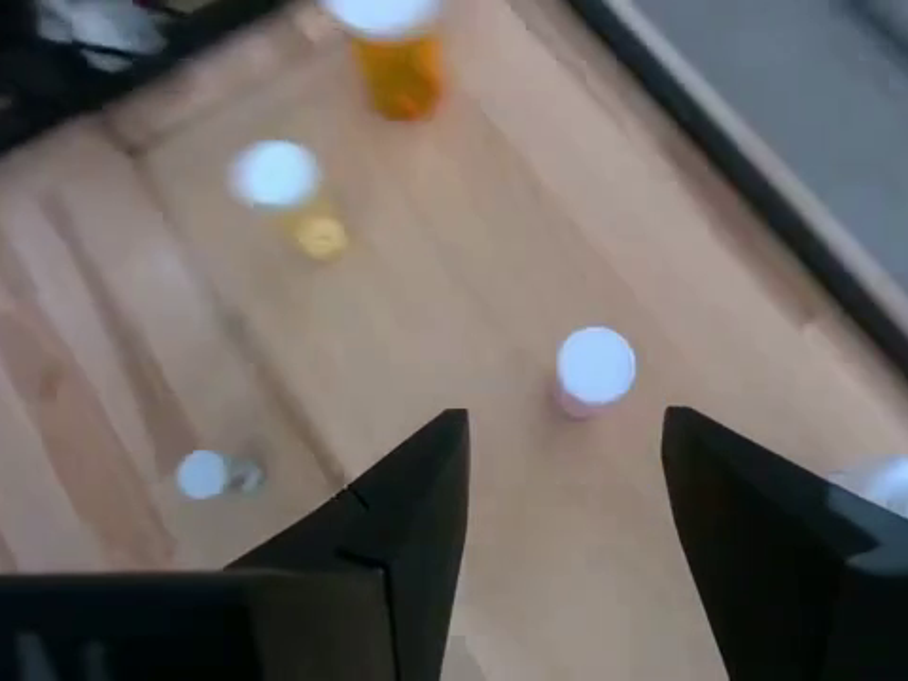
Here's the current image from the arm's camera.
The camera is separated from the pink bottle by 21 centimetres.
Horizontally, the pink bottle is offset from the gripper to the right.
